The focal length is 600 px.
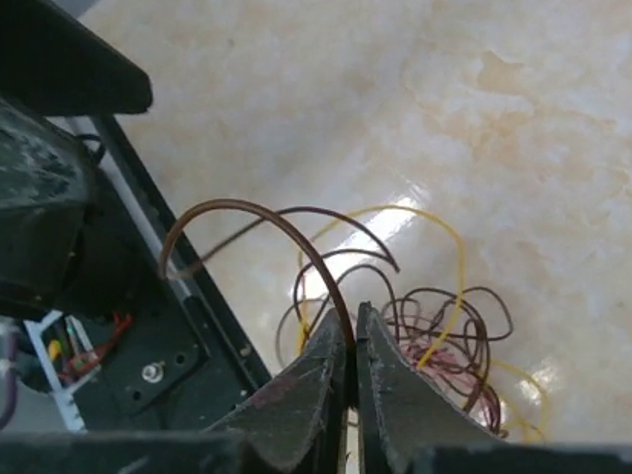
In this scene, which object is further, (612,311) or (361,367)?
(612,311)

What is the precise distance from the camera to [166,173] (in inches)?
18.89

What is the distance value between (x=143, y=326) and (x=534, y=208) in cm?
28.0

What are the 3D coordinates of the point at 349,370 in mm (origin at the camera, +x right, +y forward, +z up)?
(6, 110, -24)

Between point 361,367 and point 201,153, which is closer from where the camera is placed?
point 361,367

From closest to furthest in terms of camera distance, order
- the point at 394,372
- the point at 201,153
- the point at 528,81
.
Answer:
the point at 394,372 < the point at 528,81 < the point at 201,153

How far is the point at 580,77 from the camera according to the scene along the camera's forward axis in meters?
0.372

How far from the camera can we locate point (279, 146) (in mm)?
446

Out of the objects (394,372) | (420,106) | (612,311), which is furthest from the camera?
(420,106)

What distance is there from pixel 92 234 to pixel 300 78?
18.6cm

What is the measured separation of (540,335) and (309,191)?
0.183m

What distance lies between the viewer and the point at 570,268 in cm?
34.3

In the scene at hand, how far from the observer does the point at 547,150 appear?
0.367 metres

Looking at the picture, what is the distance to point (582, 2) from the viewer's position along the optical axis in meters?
0.385

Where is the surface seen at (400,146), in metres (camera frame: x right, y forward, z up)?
(0.058, 0.408, 0.062)

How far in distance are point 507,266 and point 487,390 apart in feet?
0.247

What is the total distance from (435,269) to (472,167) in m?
0.072

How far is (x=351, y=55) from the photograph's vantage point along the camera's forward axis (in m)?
0.444

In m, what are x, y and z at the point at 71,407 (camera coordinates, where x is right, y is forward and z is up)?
(-0.175, 0.445, -0.123)

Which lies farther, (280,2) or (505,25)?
(280,2)

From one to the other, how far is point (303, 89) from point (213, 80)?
8.2 cm

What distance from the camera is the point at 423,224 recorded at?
0.386 m

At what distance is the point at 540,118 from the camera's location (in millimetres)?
375
